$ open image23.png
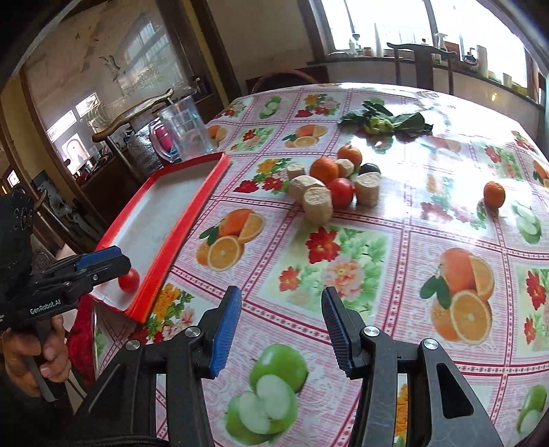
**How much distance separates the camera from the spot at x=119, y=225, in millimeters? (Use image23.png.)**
321 mm

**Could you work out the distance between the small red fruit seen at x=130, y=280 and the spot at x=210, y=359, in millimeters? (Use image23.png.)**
211 mm

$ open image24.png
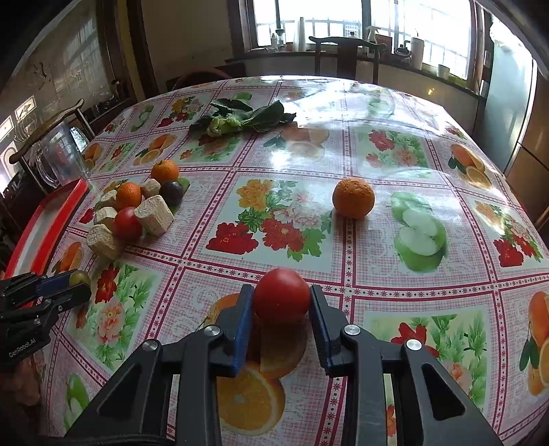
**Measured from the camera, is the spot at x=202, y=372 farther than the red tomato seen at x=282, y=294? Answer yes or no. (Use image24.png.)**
no

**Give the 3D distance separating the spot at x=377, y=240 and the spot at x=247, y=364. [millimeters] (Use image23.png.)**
156 mm

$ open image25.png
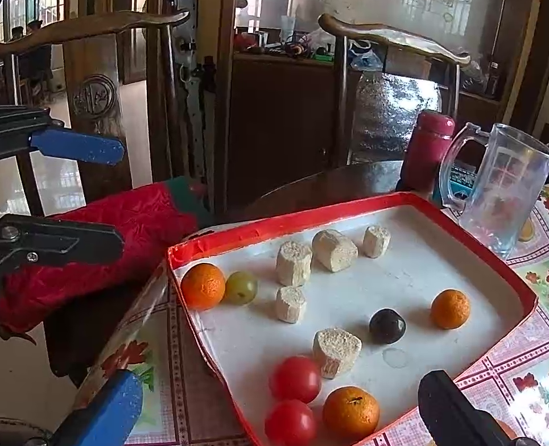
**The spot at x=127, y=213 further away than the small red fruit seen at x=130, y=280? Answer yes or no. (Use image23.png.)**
yes

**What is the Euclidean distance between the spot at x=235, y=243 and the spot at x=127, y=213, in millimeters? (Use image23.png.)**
283 mm

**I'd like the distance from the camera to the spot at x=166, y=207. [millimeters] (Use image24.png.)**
172 mm

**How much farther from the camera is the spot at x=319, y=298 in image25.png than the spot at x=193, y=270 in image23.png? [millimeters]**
68 mm

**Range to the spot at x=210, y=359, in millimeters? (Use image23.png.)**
65 mm

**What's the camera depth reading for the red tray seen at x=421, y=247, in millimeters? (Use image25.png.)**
359 mm

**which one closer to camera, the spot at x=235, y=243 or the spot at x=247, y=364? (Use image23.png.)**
the spot at x=247, y=364

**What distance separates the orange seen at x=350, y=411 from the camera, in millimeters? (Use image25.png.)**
175 mm

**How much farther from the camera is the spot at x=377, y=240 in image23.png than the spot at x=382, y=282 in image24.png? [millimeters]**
53 mm

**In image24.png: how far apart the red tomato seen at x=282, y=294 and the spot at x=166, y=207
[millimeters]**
137 mm

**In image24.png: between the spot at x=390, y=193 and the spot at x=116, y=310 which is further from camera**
the spot at x=390, y=193

